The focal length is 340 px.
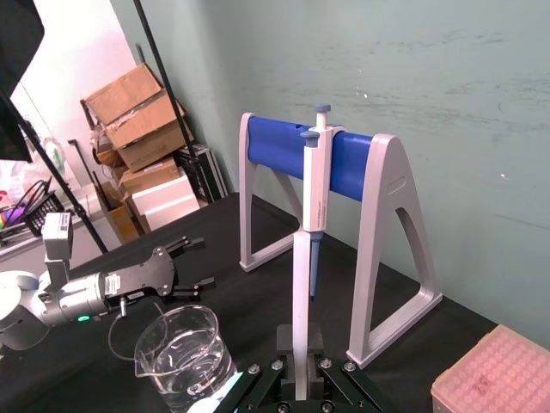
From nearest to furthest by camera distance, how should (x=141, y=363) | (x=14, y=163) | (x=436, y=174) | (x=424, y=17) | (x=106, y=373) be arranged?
(x=141, y=363) → (x=106, y=373) → (x=424, y=17) → (x=436, y=174) → (x=14, y=163)

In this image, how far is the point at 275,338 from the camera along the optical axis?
48.4cm

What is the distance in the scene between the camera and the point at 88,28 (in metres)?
2.09

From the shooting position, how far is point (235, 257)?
2.227ft

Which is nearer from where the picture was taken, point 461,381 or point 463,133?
point 461,381

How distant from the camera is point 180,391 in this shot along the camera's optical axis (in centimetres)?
34.7

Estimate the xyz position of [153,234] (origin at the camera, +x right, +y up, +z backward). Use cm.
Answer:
(-31.1, -5.6, -84.2)

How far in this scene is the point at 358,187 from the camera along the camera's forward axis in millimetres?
362

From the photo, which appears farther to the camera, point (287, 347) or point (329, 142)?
point (329, 142)

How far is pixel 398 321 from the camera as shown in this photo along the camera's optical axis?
1.467ft

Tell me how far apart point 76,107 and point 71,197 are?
1.44 m

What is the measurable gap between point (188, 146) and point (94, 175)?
52.86 inches

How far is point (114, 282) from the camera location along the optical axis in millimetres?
470

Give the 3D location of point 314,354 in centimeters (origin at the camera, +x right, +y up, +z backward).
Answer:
(1.6, -6.4, -15.1)

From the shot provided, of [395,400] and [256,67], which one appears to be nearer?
[395,400]

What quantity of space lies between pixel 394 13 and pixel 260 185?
0.99 meters

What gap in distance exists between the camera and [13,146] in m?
1.10

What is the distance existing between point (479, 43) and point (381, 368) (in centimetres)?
52.9

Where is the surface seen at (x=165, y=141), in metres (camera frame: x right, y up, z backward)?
(-0.598, 0.374, -1.793)

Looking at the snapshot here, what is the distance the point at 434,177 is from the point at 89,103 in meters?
1.57

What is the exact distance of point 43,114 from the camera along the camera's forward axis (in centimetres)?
213.3

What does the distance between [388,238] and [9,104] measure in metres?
1.15

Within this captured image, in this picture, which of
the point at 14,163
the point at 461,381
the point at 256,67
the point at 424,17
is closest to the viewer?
the point at 461,381
